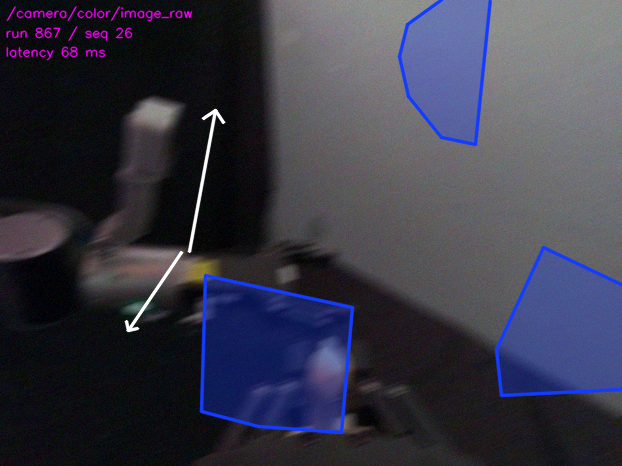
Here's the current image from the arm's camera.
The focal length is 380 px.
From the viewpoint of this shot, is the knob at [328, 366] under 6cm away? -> no
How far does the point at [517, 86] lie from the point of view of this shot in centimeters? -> 43.4cm
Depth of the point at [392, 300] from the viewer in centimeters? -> 61.2cm
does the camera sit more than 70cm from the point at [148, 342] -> no
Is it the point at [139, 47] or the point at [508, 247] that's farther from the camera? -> the point at [139, 47]
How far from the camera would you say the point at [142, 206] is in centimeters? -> 27.5cm
